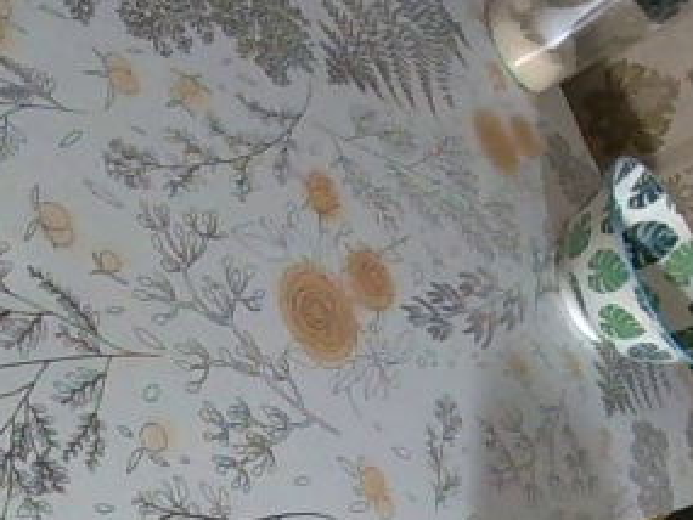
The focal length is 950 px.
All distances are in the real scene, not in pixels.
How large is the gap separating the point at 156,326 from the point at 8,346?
0.050m

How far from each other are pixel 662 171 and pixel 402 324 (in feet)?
1.172

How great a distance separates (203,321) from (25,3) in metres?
0.112

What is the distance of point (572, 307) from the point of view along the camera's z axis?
1.668 feet

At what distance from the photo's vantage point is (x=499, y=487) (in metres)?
0.395

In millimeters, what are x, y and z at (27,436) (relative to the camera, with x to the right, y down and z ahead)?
(-81, 45, 244)

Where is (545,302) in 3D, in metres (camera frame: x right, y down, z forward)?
(0.106, 0.023, 0.501)

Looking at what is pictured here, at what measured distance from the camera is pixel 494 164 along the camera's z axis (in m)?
0.520

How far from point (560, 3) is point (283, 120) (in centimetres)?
24.9

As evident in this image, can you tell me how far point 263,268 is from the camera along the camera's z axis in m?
0.340

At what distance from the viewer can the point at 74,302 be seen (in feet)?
0.897

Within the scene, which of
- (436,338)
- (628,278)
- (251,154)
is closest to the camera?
(251,154)

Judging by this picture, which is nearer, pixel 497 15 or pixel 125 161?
pixel 125 161

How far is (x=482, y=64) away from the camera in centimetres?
56.0

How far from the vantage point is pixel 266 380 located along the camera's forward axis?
317mm

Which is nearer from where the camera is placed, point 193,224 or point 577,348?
point 193,224

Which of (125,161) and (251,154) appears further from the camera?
(251,154)

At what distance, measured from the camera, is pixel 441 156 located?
1.564ft

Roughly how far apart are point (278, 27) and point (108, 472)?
22.2cm

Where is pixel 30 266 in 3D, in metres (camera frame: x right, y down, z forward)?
(-0.086, 0.002, 0.268)

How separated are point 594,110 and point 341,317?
1.304ft

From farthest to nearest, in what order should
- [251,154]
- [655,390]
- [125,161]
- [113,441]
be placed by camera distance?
1. [655,390]
2. [251,154]
3. [125,161]
4. [113,441]

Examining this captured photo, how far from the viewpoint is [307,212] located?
0.374 metres
